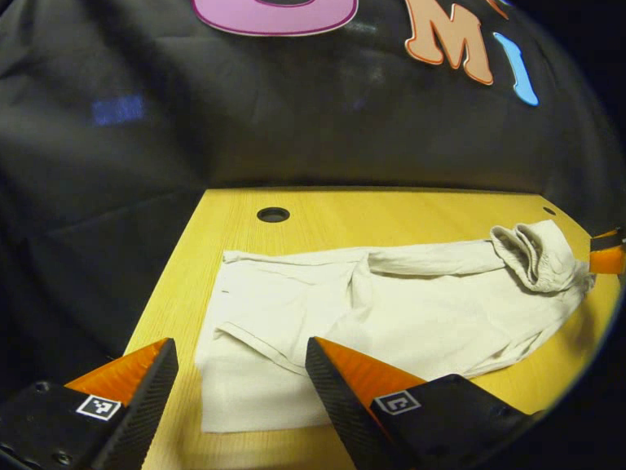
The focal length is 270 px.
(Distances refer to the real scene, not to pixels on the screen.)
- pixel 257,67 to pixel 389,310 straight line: 43 cm.
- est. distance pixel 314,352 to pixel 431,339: 14 cm.
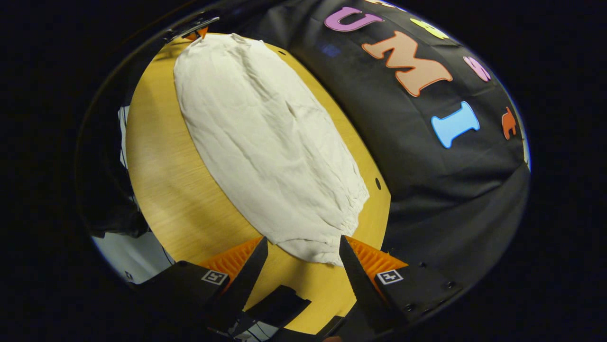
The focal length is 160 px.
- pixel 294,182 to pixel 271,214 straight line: 6 cm.
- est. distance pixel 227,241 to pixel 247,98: 24 cm.
